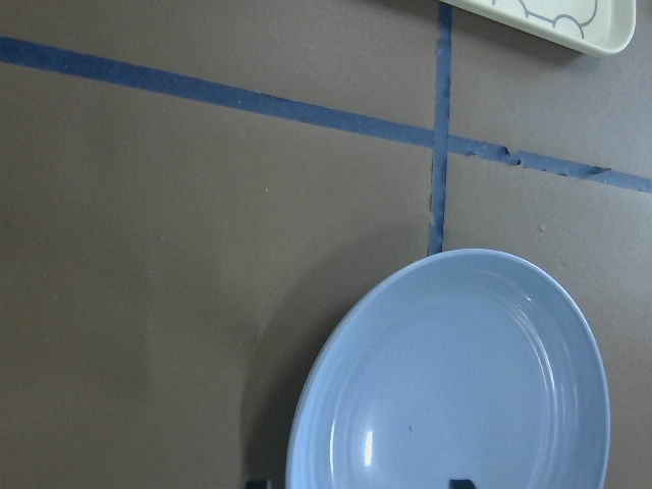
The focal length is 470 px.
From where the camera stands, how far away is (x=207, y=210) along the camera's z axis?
214 millimetres

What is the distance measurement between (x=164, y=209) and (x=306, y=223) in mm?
66

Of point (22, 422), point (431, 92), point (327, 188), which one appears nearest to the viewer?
point (22, 422)

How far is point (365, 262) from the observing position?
246mm

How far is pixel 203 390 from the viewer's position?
0.690 feet

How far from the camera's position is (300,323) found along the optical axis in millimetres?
230

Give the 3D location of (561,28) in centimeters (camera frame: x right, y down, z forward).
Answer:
(15.3, -14.3, 30.7)

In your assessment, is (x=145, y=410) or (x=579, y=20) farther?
(x=579, y=20)

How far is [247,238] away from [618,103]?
0.286 m

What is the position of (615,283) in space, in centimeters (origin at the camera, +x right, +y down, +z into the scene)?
(19.9, 2.5, 32.5)

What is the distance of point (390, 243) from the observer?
0.252 metres

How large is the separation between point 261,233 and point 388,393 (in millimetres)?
105

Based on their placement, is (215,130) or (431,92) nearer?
(215,130)

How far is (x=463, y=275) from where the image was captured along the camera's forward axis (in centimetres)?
25.5

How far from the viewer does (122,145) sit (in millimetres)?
200

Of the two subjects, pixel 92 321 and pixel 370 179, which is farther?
pixel 370 179

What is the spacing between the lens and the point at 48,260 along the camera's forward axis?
0.188 meters

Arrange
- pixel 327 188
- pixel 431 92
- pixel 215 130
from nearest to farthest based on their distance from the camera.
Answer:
pixel 215 130
pixel 327 188
pixel 431 92

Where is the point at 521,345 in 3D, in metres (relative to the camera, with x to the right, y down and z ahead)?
(0.116, 0.059, 0.282)

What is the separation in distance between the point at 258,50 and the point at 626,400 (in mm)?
328

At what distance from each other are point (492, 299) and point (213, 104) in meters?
0.182

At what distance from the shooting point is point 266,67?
0.227 m

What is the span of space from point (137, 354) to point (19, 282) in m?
0.053
